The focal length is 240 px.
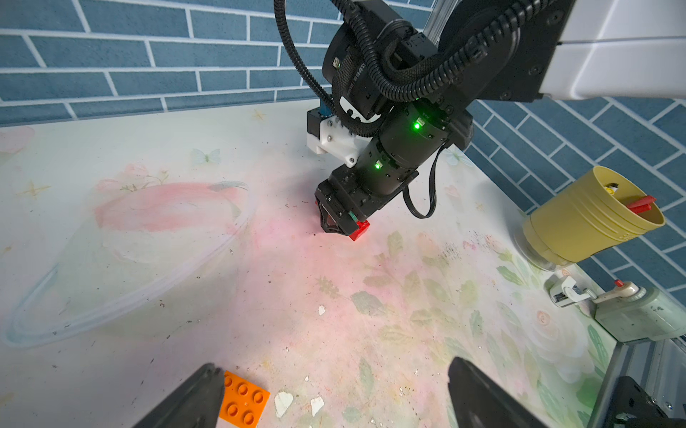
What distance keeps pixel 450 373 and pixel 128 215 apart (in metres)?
0.368

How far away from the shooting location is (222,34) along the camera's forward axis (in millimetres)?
387

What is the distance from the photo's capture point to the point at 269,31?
421 millimetres

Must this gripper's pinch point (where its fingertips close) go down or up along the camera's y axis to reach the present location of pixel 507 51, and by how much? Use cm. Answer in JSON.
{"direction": "up", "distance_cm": 13.7}

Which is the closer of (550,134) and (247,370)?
(247,370)

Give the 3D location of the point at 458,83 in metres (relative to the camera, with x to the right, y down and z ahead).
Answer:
(0.077, -0.085, 0.150)

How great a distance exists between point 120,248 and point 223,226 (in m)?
0.109

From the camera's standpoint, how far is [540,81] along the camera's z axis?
5.17 inches

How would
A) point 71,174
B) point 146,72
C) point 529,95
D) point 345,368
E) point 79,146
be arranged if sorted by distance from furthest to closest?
point 146,72, point 79,146, point 71,174, point 345,368, point 529,95

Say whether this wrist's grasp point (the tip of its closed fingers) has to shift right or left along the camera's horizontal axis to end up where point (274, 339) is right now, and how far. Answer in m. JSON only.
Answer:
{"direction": "left", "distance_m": 0.069}

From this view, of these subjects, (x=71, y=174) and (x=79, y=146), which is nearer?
(x=71, y=174)

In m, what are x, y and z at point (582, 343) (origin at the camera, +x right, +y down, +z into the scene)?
(0.409, 0.176, 0.396)

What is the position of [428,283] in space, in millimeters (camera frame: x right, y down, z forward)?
(143, 79, 368)

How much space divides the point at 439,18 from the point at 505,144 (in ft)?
1.074

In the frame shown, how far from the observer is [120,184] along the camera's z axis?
0.314 meters

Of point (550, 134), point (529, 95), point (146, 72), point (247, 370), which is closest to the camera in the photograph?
point (529, 95)

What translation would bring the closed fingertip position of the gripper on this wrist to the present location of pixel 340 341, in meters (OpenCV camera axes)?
(0.006, 0.076, 0.194)

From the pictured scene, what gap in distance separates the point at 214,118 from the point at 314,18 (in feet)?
0.833

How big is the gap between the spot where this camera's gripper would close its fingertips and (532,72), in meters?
0.173

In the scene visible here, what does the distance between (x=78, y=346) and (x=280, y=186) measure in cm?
27.7

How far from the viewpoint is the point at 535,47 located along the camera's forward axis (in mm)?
125

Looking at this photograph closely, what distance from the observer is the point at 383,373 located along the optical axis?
28.4 cm

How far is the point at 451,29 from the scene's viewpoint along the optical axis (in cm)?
14.2

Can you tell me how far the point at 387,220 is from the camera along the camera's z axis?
1.351 ft

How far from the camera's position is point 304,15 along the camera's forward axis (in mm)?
431

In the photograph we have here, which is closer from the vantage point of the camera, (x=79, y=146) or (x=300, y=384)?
(x=300, y=384)

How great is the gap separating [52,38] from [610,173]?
829 millimetres
